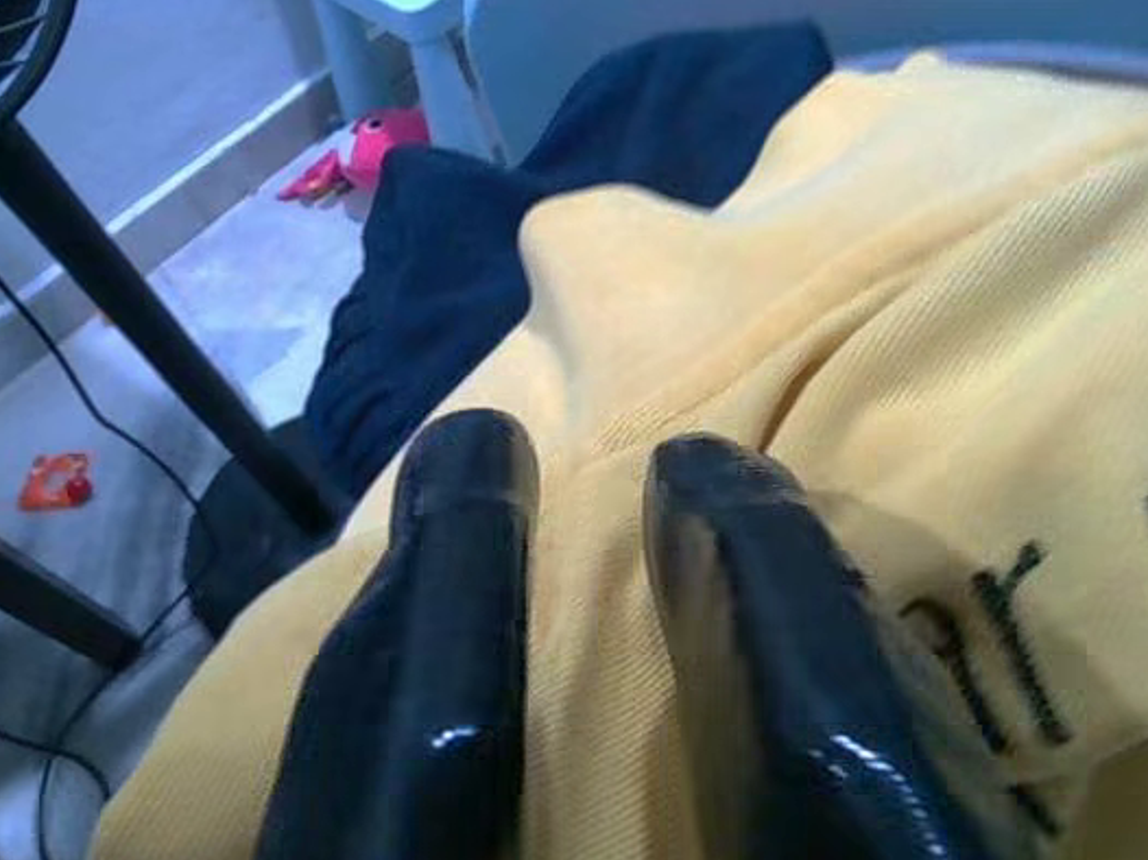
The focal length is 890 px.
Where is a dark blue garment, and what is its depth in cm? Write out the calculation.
Location: (671, 116)
Edge pixels: (318, 371), (736, 30)
Apparent size = sqrt((736 - 318)^2 + (371 - 30)^2) = 539 px
Real size: about 15.2 cm
Depth = focal length * real size / apparent size = 890 * 15.2 / 539 = 25.1 cm
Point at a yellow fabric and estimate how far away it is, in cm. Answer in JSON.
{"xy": [952, 302], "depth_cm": 11.0}
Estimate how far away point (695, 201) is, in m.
0.212
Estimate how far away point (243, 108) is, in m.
1.263
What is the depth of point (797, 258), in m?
0.137
